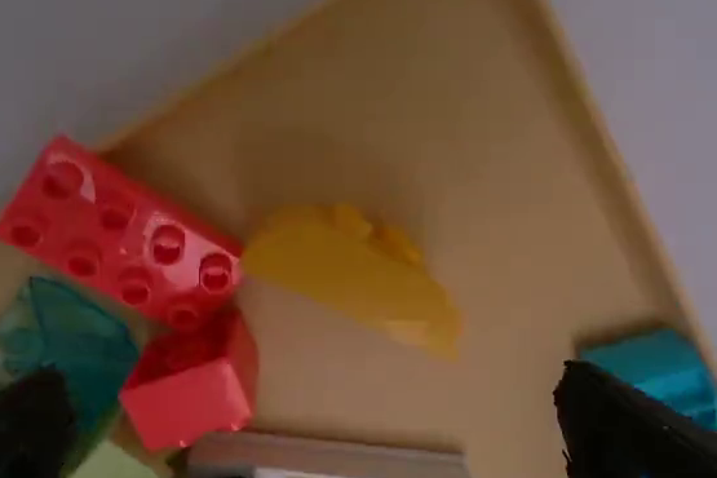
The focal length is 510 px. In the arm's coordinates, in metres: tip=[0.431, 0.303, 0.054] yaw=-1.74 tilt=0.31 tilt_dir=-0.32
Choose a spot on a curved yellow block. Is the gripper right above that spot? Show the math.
Curved yellow block: pixel (349, 271)
Going straight down, the gripper lands at: (309, 314)
Gap right in the picture ~ 0.010 m
Gap up in the picture ~ 0.011 m
Picture right, in the arm's axes = (cos(yaw), sin(yaw)) = (cos(-1.74), sin(-1.74)) = (-0.168, -0.986)
Picture up, in the arm's axes = (-sin(yaw), cos(yaw)) = (0.986, -0.168)
Move = gap right * picture right + gap up * picture up = 0.010 * (-0.168, -0.986) + 0.011 * (0.986, -0.168) = (0.009, -0.012) m
New position = tip + move = (0.431, 0.303) + (0.009, -0.012) = (0.440, 0.291) m
Distance to move = sqrt(0.009**2 + (-0.012)**2) = 0.015 m
Lined up (within 0.02 m)? 0.015 < 0.02, so yes
